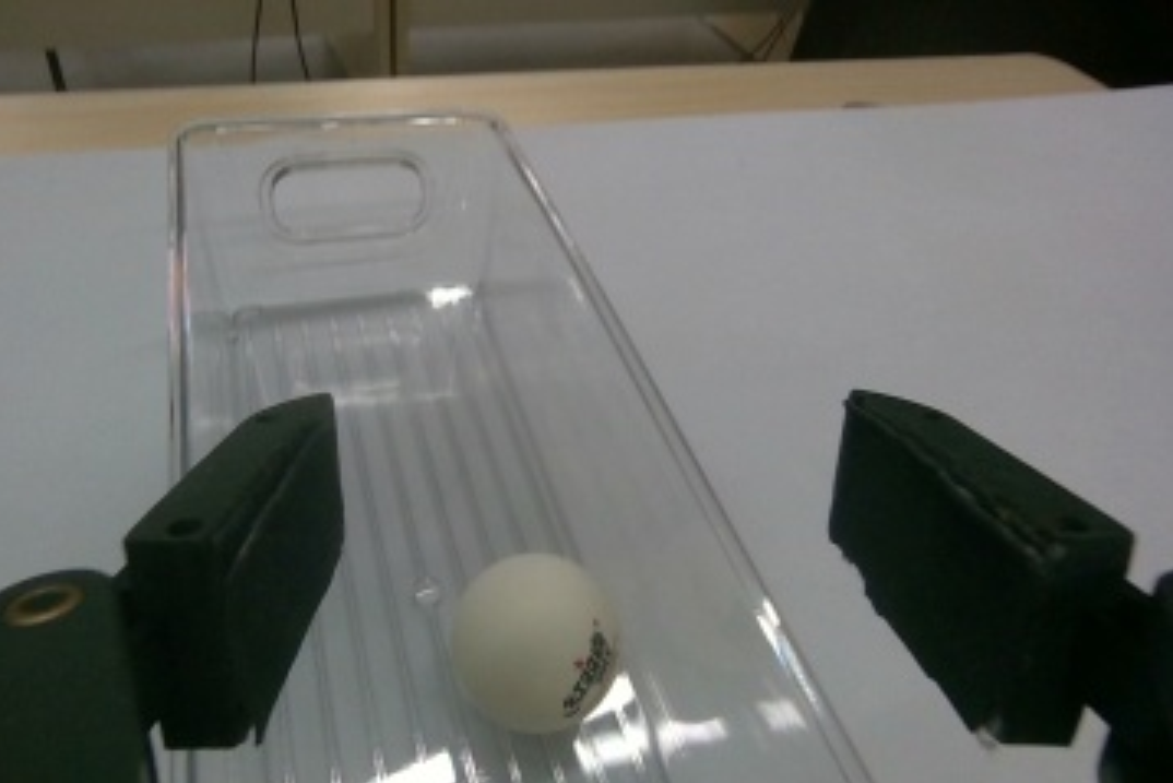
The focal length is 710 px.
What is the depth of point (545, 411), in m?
0.249
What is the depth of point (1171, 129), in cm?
46.6
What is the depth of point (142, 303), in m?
0.262
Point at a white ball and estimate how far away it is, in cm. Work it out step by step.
Position in the image: (535, 640)
Opposite edges: (534, 555), (534, 732)
Apparent size = 732 - 555 = 177 px
Real size ≈ 3.9 cm
Depth = focal length * real size / apparent size = 710 * 3.9 / 177 = 15.6 cm
